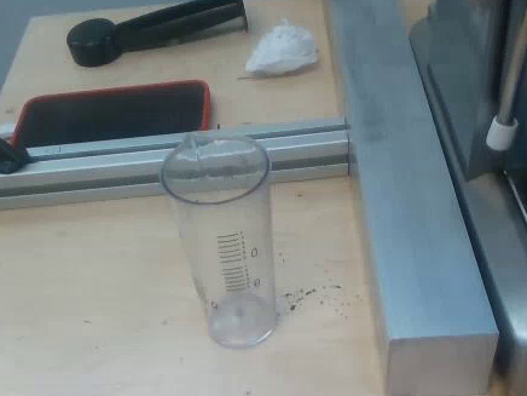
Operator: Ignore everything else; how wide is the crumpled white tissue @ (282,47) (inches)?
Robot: Around 2.0in across.
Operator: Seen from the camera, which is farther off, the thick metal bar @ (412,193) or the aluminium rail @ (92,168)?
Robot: It would be the aluminium rail.
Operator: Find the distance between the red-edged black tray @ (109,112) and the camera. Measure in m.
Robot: Estimated at 0.554m.
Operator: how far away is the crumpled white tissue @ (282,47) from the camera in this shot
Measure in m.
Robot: The depth is 0.580m.
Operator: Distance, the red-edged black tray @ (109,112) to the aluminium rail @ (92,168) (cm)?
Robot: Around 8.2cm.
